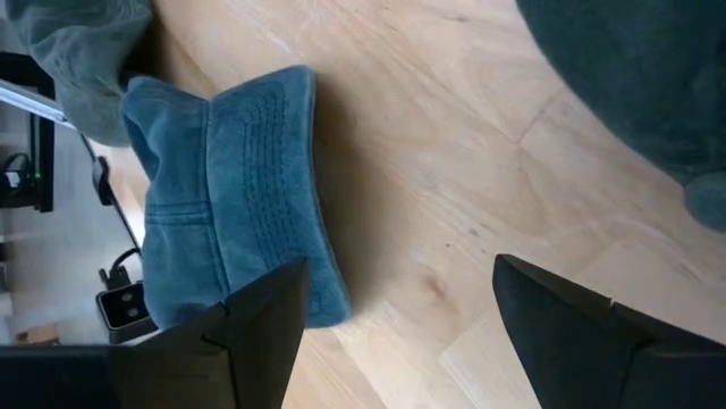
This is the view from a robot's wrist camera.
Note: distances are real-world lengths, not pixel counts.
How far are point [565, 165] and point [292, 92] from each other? 11.6 centimeters
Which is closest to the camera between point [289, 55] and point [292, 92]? point [292, 92]
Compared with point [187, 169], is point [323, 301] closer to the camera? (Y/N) Y
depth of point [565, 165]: 12.0 centimeters
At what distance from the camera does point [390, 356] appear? 18.3 centimeters
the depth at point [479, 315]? 14.8 centimeters
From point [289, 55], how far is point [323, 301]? 13.5 centimeters
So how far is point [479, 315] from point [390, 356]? 5.7 centimeters
